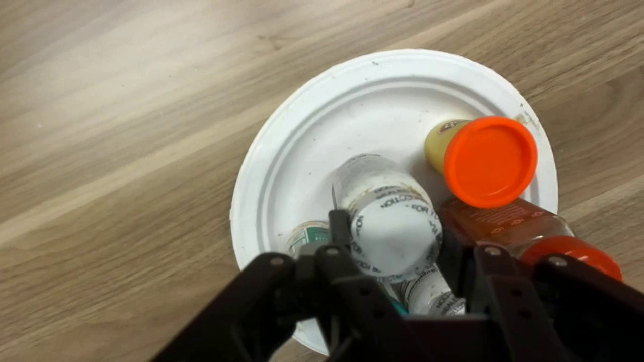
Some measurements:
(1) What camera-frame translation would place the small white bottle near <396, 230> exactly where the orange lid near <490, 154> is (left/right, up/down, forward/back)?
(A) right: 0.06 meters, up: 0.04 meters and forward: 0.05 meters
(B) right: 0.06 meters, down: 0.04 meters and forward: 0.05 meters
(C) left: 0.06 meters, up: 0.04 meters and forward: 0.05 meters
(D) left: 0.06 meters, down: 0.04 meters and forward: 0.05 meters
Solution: (A) right: 0.06 meters, up: 0.04 meters and forward: 0.05 meters
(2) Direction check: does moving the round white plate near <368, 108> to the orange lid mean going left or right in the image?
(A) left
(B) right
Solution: (B) right
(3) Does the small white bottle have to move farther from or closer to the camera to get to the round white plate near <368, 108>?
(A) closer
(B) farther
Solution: (B) farther
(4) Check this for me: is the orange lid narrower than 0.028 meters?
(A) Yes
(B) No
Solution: (B) No
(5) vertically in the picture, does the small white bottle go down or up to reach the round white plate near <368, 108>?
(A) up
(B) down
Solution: (A) up
